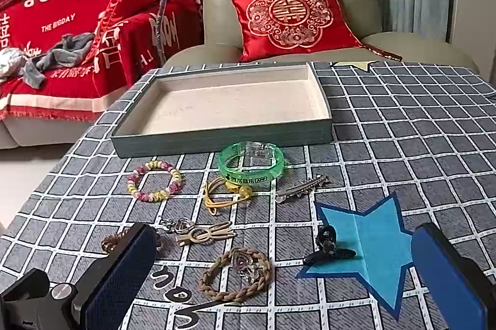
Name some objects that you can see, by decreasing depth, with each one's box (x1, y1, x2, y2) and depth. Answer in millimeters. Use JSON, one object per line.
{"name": "rectangular tray", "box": [111, 63, 332, 158], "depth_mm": 466}
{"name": "green plastic bracelet", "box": [218, 142, 285, 185], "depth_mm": 362}
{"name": "colorful beaded bracelet", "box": [127, 161, 184, 203], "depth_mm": 326}
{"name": "yellow hair tie", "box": [203, 177, 253, 216], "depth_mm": 304}
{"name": "black hair claw clip", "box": [303, 225, 356, 266], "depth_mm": 232}
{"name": "brown braided bracelet", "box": [198, 247, 271, 302], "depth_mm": 217}

